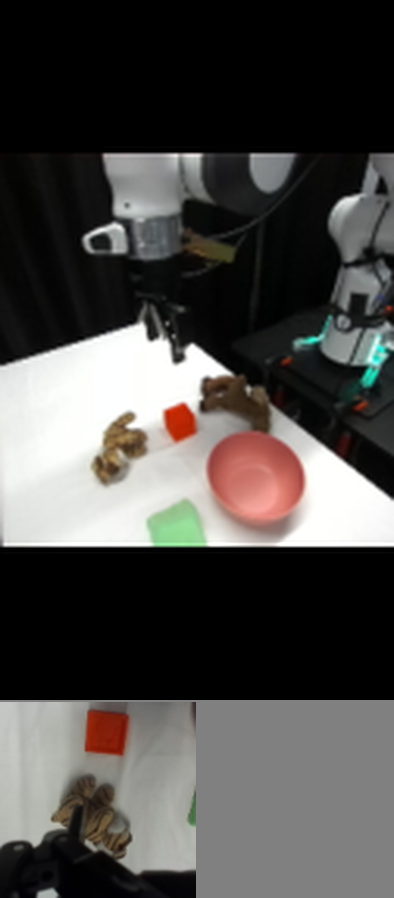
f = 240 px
Question: Find the real distance, not the image one, between the spot at pixel <52, 738> and the cube at <105, 732>.
Answer: Just about 0.101 m.

Question: Tell me if the cube at <105, 732> is nearer to the camera than 0.66 m. (Y/N)
Answer: Y

Question: depth of the spot at pixel <127, 764>
Answer: I'd say 0.391 m.

